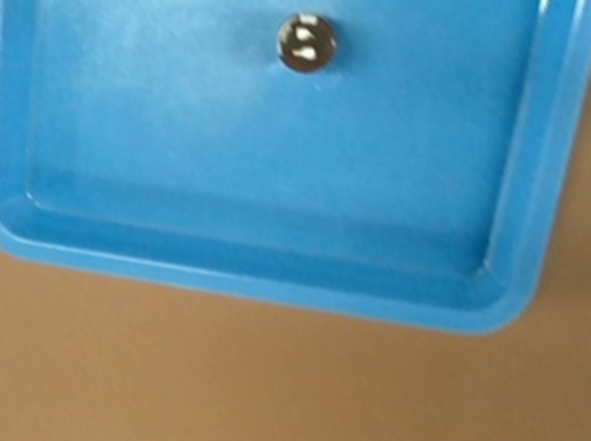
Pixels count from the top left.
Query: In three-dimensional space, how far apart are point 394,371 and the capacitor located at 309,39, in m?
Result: 0.222 meters
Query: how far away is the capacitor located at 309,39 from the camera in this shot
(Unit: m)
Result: 0.401 meters
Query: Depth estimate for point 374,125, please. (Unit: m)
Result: 0.458 meters
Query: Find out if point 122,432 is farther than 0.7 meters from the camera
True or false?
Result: false
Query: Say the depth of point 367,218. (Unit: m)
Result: 0.474 meters
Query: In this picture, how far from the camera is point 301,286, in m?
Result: 0.460 meters
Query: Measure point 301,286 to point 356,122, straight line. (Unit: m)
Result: 0.102 meters
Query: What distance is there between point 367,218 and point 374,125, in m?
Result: 0.057 meters
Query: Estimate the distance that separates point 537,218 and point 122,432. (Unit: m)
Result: 0.303 meters
